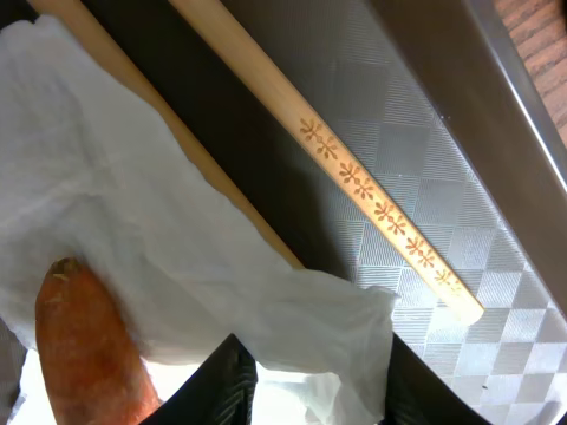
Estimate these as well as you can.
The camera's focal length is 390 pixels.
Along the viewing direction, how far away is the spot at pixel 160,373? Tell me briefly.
Estimated at 0.100 meters.

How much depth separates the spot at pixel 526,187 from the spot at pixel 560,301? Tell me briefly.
The spot at pixel 560,301 is 0.020 meters farther back.

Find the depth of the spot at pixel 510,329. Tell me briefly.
Roughly 0.112 meters from the viewpoint.

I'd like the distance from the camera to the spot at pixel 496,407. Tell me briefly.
Maybe 0.123 meters.

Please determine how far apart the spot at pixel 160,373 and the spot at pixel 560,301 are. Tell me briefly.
Straight line: 0.116 meters.

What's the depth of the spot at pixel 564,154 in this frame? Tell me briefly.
0.079 meters from the camera.

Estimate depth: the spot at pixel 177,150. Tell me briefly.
Roughly 0.083 meters.

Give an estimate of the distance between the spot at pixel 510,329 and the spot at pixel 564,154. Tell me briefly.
~0.060 meters

